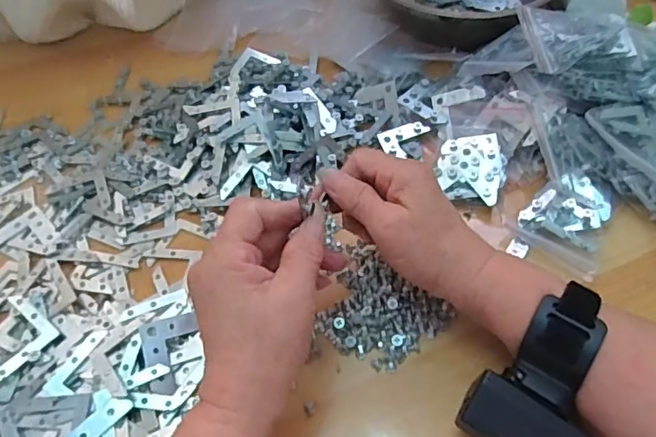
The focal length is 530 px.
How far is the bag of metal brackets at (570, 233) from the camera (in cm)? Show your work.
Edge pixels: (518, 214), (598, 265)
True size ≈ 7.0 cm
Apparent size = sqrt((598 - 518)^2 + (265 - 214)^2) = 95 px
Distance from the camera = focal length * true size / apparent size = 530 * 7.0 / 95 = 39.1 cm
